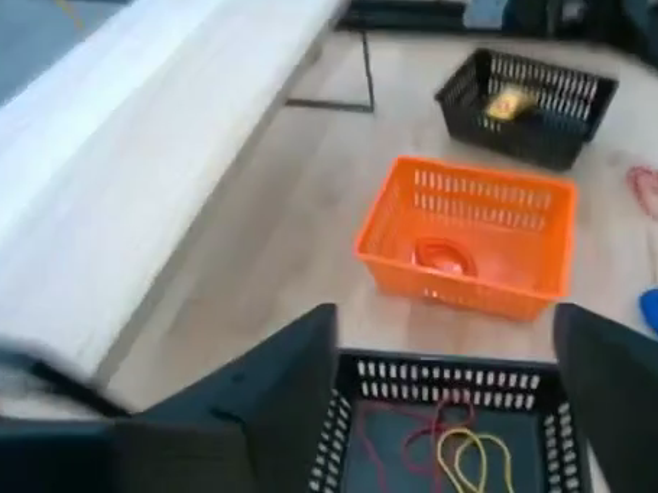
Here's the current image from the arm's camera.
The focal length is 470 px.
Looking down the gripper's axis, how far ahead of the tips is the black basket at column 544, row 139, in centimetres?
34.9

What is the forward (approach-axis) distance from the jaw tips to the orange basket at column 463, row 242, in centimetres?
29.1

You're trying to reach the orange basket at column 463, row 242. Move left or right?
right

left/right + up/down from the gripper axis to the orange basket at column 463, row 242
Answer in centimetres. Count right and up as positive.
4.3, -8.9

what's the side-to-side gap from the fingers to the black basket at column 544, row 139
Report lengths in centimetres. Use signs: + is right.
12.3

